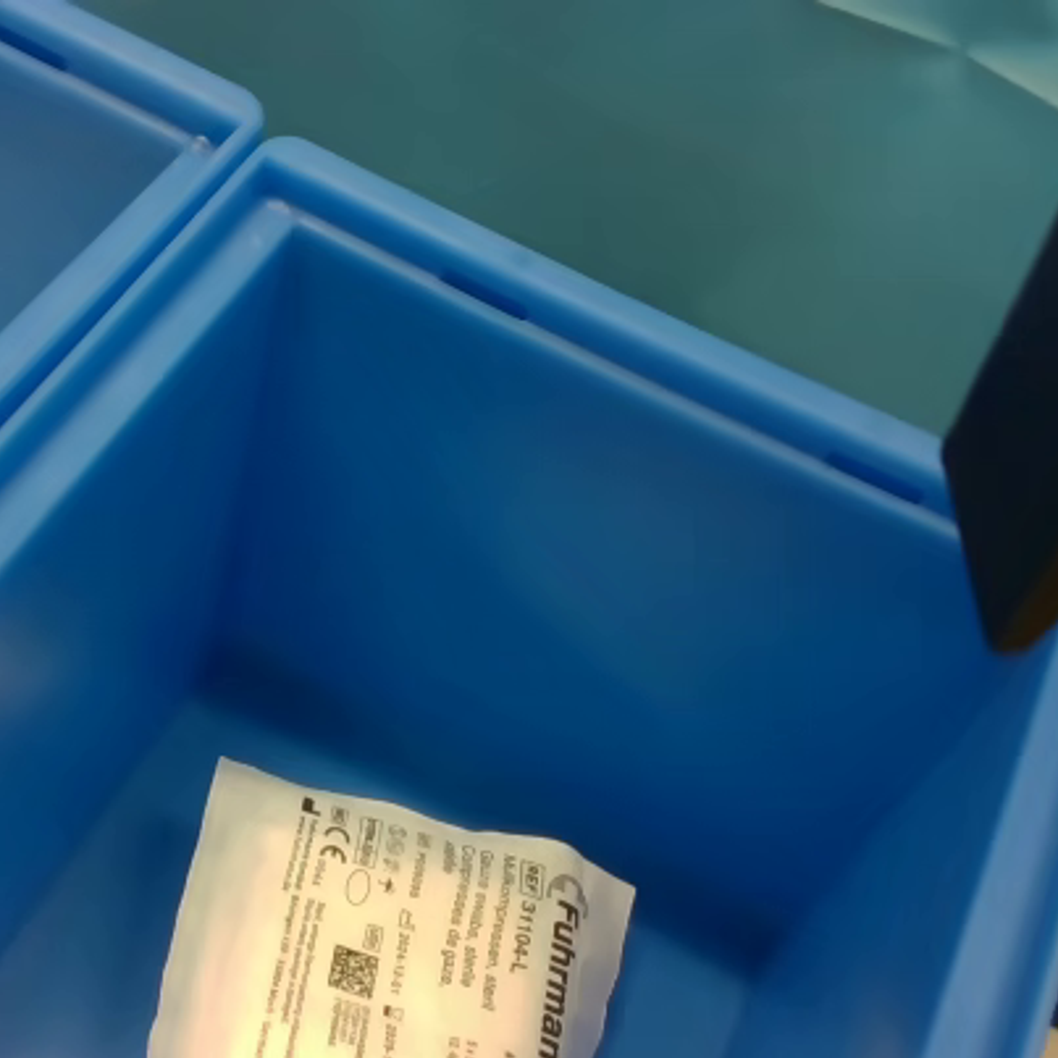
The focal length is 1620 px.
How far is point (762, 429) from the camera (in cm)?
25.0
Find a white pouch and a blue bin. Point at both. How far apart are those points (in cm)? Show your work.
White pouch: at (387, 985), depth ≈ 28.1 cm
Blue bin: at (379, 510), depth ≈ 29.9 cm
Difference across the image ≈ 8.4 cm
Depth difference = 29.9 − 28.1 = 1.8 cm
Straight-line distance = √(difference across the image² + depth difference²) = √(8.4² + 1.8²) = 8.6 cm
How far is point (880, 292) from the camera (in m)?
0.347
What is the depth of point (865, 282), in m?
0.347
